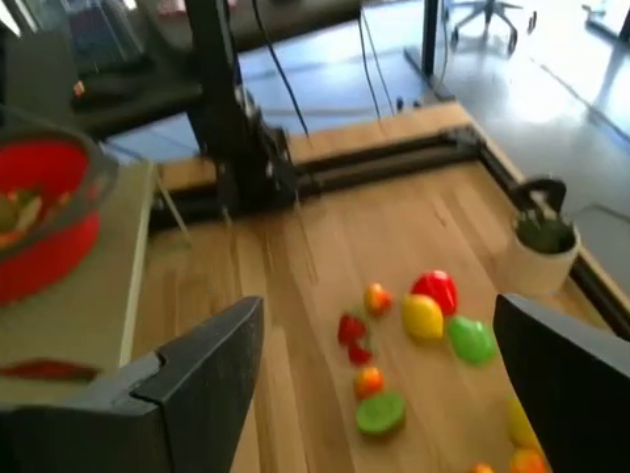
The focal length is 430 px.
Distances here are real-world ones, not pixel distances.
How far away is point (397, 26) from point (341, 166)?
116.15 inches

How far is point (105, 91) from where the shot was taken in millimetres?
817

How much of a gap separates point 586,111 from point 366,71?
4.298ft

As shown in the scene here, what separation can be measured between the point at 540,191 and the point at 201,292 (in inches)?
19.38

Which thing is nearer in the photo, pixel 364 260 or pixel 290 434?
pixel 290 434

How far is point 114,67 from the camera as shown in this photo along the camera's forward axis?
0.892 m

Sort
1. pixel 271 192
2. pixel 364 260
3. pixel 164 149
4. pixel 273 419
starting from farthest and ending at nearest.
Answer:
pixel 164 149
pixel 271 192
pixel 364 260
pixel 273 419

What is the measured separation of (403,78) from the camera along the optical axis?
2651mm

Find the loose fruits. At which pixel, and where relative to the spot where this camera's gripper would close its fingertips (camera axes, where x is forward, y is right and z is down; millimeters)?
[423,322], offset (355, 102, 77)

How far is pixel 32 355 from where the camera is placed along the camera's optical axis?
35.4cm

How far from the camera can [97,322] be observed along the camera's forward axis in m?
0.367

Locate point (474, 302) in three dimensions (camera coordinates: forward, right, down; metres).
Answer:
(0.504, 0.194, 0.081)

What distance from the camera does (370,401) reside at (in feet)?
1.359

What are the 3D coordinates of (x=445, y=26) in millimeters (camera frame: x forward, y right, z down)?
(2913, 920, -1473)

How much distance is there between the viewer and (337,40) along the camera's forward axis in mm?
3152

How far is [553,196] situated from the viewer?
58.7 centimetres

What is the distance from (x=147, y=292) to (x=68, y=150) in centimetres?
21.6

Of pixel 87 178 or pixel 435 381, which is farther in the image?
pixel 435 381
